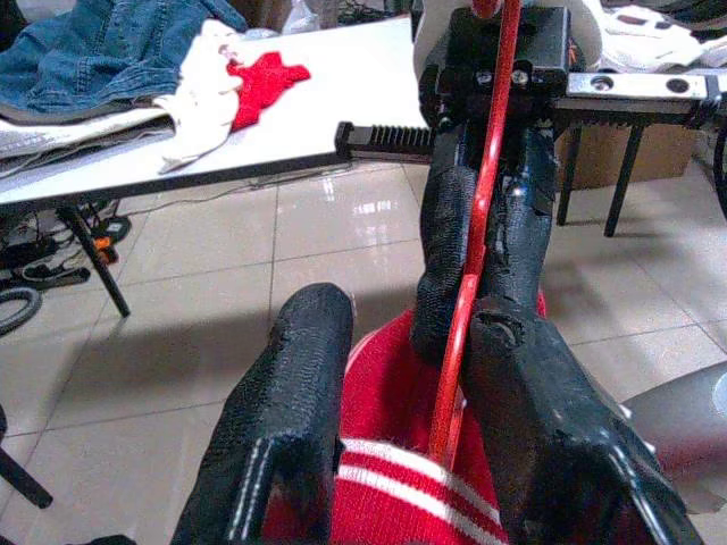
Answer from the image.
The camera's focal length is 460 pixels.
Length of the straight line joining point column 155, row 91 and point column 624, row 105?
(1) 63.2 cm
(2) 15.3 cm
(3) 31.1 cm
(1) 63.2 cm

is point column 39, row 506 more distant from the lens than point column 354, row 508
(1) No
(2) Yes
(2) Yes

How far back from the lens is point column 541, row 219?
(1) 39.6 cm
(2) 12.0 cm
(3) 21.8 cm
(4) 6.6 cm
(2) 12.0 cm

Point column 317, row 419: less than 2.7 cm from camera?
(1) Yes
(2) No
(2) No

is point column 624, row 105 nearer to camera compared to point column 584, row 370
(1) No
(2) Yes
(1) No

